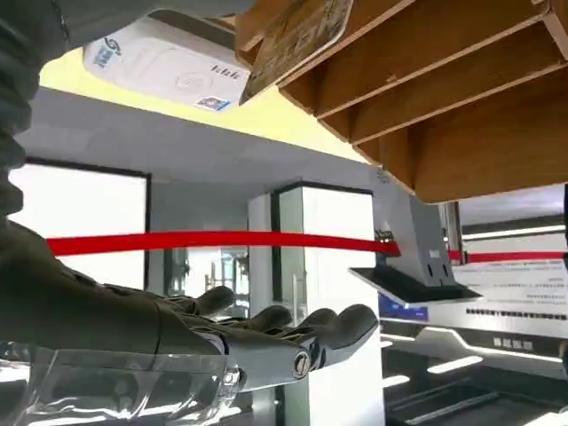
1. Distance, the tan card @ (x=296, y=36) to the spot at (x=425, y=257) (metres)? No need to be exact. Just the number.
1.26
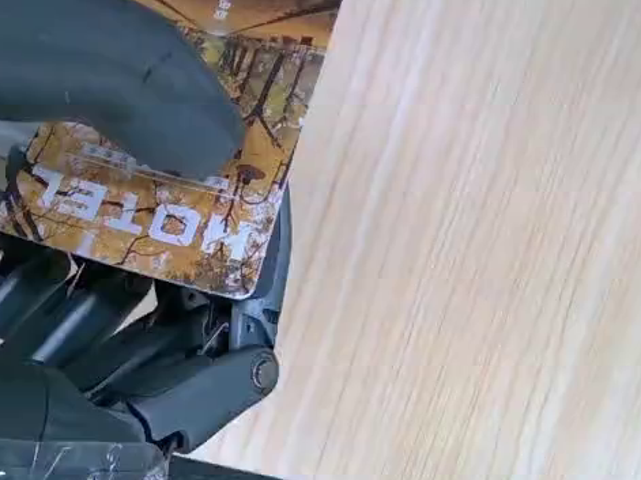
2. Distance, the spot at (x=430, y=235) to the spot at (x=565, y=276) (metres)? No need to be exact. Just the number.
0.07
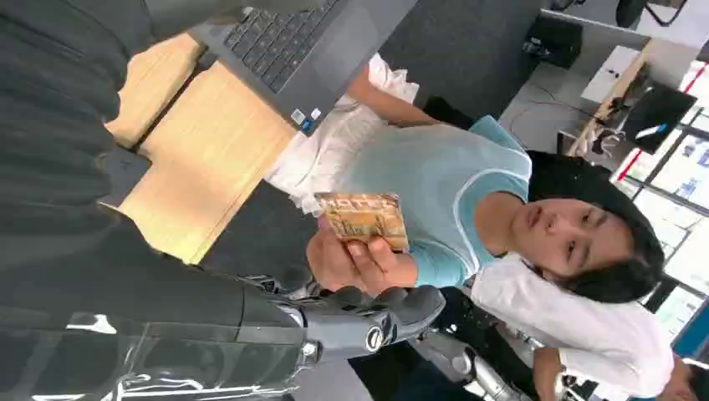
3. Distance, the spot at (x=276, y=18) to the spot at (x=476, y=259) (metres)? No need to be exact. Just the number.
0.59
